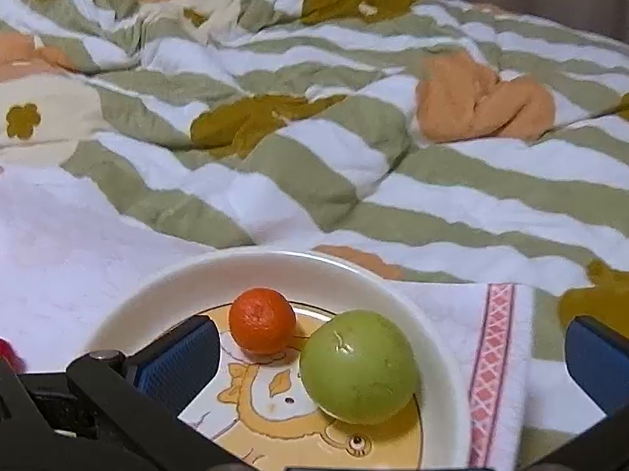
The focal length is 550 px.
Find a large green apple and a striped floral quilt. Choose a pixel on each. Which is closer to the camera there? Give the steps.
Large green apple: pixel (360, 364), depth ≈ 23.6 cm
Striped floral quilt: pixel (309, 153), depth ≈ 65.4 cm
Comparison: 23.6 < 65.4
Answer: large green apple
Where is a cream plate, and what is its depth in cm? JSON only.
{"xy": [163, 288], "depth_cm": 28.3}
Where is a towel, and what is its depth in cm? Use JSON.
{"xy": [39, 240], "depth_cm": 33.7}
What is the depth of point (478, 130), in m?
0.780
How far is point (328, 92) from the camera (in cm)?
82.5
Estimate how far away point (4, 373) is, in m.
0.072
